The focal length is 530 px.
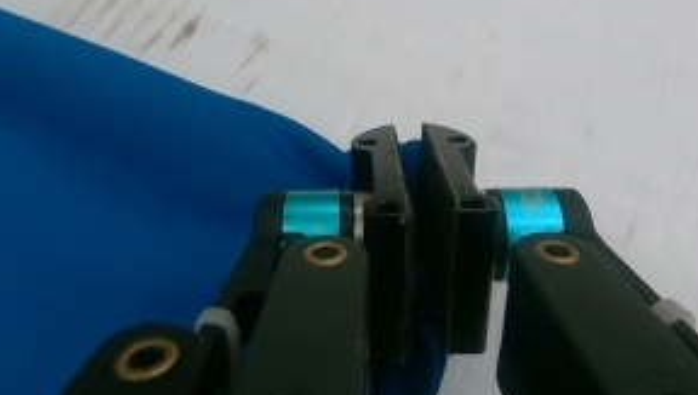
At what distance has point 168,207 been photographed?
0.515 ft

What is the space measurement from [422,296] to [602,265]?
0.123 ft

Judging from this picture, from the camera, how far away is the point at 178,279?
0.138m

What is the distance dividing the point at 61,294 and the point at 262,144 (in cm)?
6.8

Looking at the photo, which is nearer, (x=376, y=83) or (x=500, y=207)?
(x=500, y=207)

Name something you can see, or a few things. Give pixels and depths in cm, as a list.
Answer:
- cloth (25, 199): 16.6 cm

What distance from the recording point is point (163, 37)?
0.203 m

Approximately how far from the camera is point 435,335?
98 mm

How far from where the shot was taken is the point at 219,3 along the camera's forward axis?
0.686ft

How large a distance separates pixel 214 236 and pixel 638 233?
0.369 ft

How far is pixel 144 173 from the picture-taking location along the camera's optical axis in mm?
163

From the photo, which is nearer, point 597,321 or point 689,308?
point 597,321

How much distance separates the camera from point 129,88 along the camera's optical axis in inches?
6.80

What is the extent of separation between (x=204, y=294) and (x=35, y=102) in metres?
0.103

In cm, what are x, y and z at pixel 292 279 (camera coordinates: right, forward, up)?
(-0.7, 6.8, -1.0)

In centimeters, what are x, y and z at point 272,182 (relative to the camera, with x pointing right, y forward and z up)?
(-2.2, 15.2, 0.4)

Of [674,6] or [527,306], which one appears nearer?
[527,306]

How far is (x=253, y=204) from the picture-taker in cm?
15.1
